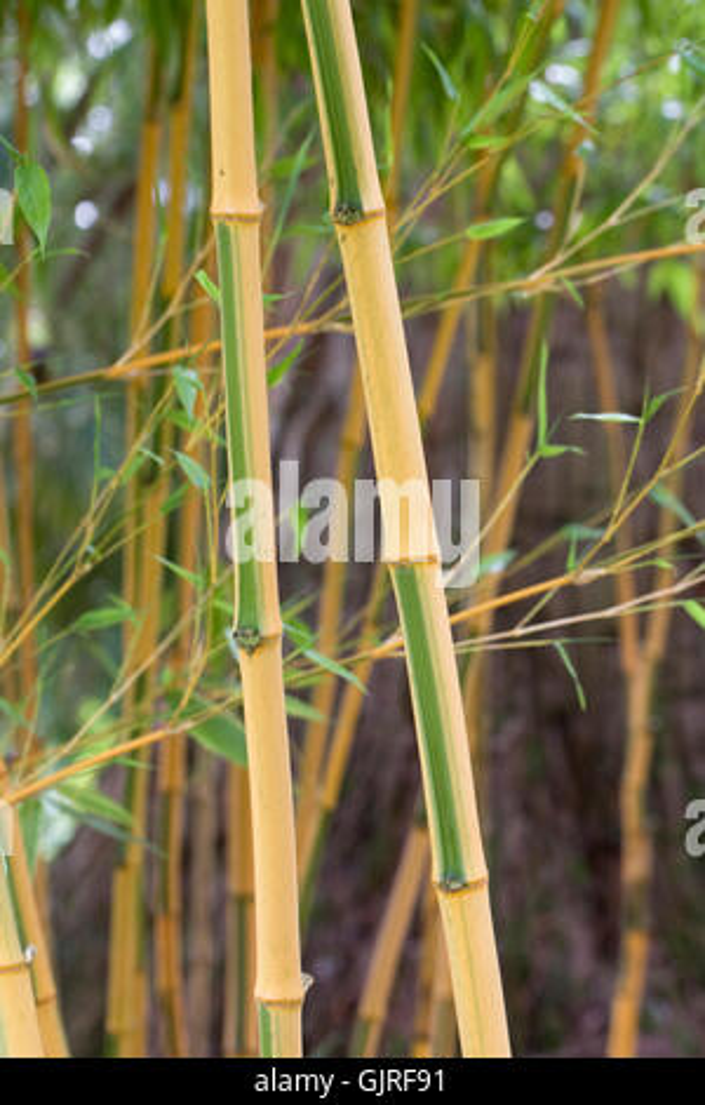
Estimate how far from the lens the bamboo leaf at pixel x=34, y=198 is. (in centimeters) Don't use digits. one hundred one centimetres
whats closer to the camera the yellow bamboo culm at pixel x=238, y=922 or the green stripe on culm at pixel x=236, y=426 the green stripe on culm
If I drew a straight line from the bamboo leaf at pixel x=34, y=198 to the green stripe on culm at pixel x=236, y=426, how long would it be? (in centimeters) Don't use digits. nineteen centimetres
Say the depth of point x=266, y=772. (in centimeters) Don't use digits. ninety-seven centimetres
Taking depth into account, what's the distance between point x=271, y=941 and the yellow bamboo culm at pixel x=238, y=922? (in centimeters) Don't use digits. seventy-one centimetres
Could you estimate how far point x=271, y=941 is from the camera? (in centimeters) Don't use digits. ninety-eight centimetres
